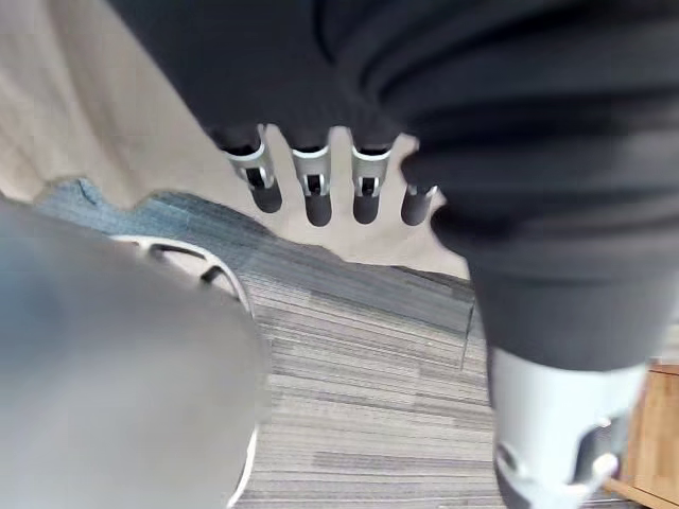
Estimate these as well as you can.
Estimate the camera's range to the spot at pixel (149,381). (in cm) approx. 17 cm
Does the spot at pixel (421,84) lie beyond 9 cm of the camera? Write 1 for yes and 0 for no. 0
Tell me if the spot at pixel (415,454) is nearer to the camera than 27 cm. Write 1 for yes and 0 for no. 0
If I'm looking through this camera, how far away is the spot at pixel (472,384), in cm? approx. 73 cm
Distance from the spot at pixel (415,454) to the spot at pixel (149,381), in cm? approx. 63 cm
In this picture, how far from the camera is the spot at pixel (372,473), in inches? approx. 24 in
